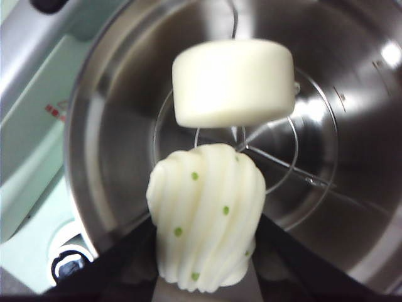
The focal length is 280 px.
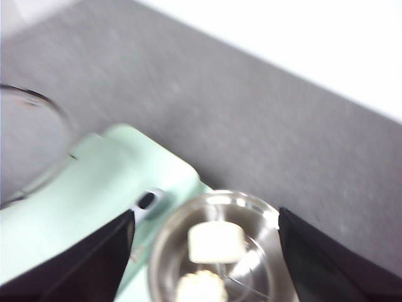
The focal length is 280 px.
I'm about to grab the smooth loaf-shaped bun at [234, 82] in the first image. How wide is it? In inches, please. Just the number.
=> 1.5
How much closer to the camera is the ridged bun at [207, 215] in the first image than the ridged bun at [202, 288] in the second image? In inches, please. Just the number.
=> 7.4
